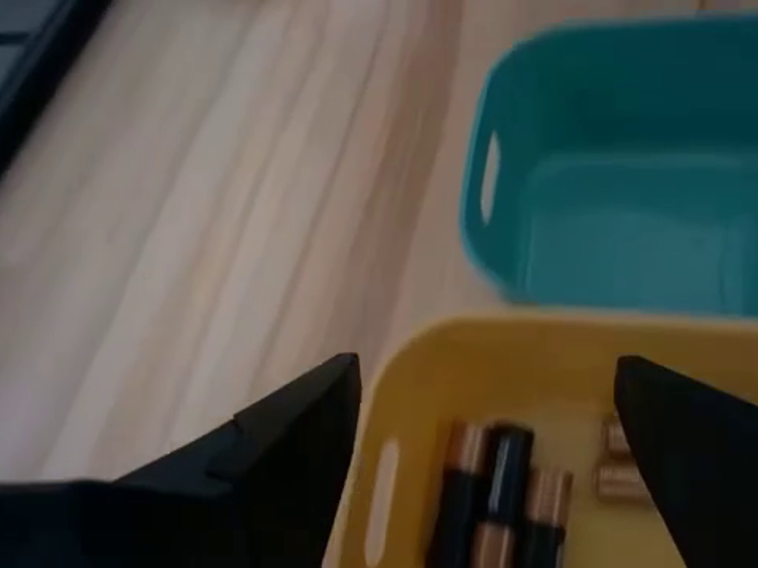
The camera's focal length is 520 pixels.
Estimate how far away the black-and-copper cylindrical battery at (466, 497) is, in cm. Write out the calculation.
True span ≈ 1.4 cm
Endpoints: (441, 493), (484, 501)
Apparent span = √((484 - 441)² + (501 - 493)²) = 44 px
Distance = focal length · true span / apparent span = 520 · 1.4 / 44 = 16.5 cm
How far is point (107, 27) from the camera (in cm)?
35.6
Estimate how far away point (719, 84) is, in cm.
18.1
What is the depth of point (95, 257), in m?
0.267
